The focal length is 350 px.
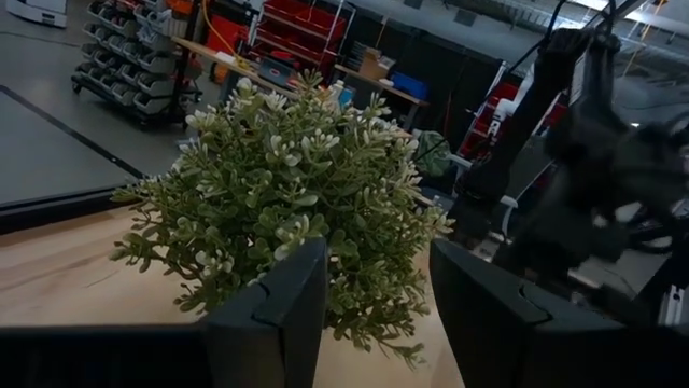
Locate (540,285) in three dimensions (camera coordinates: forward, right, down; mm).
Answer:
(337, 189, 86)

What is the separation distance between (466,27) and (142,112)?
3884 mm

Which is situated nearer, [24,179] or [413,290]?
[413,290]

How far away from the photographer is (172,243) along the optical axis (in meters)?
0.18

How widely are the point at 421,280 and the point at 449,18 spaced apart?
16.295ft

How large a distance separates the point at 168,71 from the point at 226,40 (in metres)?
0.71

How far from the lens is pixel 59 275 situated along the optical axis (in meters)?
0.29

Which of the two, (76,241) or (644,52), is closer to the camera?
(76,241)

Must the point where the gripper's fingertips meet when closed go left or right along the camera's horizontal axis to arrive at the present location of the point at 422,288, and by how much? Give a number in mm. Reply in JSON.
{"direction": "right", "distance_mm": 35}

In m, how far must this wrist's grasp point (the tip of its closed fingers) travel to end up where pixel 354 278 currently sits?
0.08

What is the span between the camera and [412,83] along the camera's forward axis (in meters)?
4.48

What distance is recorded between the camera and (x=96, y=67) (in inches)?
135.32

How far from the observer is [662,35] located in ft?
11.68

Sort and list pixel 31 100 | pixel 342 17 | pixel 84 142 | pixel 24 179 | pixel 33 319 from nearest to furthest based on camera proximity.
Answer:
pixel 33 319, pixel 24 179, pixel 84 142, pixel 31 100, pixel 342 17

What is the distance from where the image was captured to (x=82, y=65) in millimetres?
3458

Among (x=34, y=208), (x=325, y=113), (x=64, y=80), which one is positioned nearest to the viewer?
(x=325, y=113)

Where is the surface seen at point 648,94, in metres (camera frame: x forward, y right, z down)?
(3.754, 3.286, -1.118)

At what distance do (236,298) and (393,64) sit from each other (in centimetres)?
484.3

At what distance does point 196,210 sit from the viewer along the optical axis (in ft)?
0.59

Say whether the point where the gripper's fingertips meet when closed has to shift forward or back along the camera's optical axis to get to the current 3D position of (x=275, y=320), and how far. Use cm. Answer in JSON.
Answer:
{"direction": "back", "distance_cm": 5.1}

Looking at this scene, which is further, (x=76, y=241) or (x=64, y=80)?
(x=64, y=80)

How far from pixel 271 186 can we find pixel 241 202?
1.7 cm

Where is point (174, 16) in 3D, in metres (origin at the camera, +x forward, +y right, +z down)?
(3.045, -1.517, -1.590)

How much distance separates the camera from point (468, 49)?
4.38 metres

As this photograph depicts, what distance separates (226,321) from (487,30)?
509.9 centimetres

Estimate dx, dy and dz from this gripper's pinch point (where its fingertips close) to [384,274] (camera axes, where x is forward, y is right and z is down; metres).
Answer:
(0.079, 0.010, 0.023)

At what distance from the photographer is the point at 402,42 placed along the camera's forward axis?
4.52m
